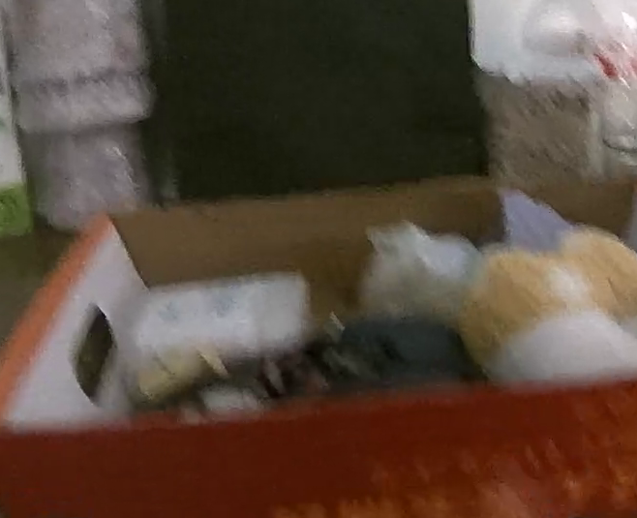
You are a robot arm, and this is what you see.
Operator: Less than 400 mm from the camera: is that where the point at <621, 26> is?
Robot: no
Operator: Less than 90 mm from the camera: is that where the point at <581, 402> is?
Robot: no
Operator: Less than 500 mm from the camera: is that where the point at <505, 198> is?
Robot: yes
